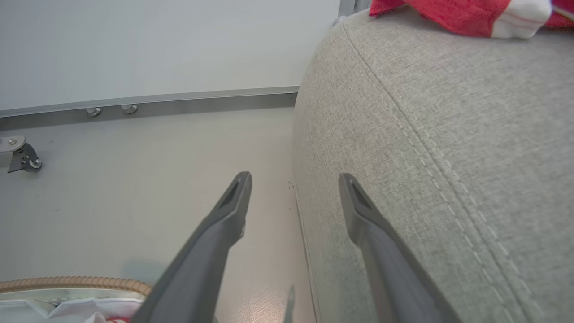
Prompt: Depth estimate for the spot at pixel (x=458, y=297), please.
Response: 3.1 inches.

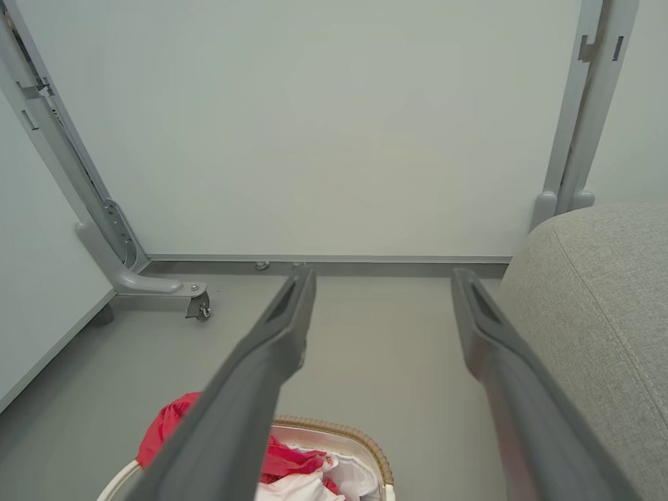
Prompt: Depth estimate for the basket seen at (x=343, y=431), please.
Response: 15.3 inches.

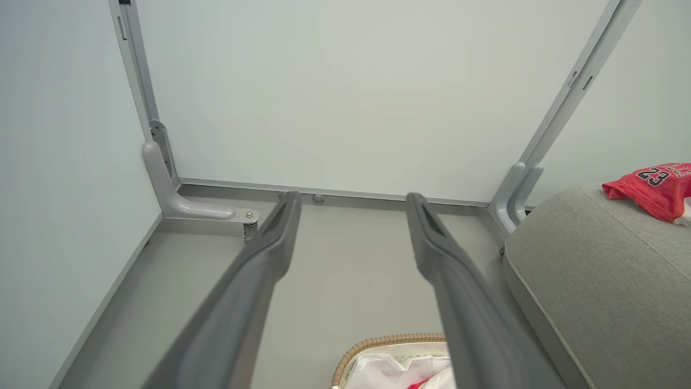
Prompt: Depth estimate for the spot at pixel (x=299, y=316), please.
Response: 18.6 inches.

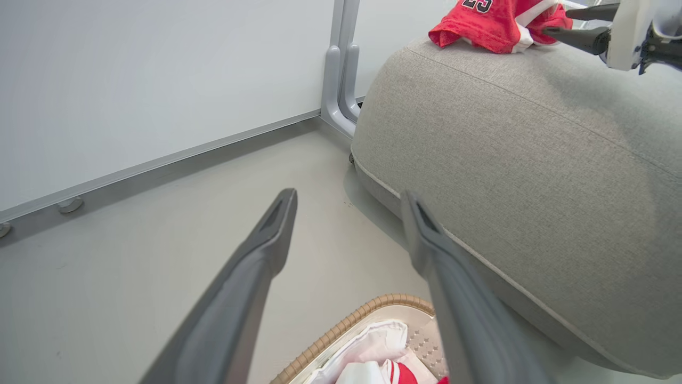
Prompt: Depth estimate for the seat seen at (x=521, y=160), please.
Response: 12.1 inches.

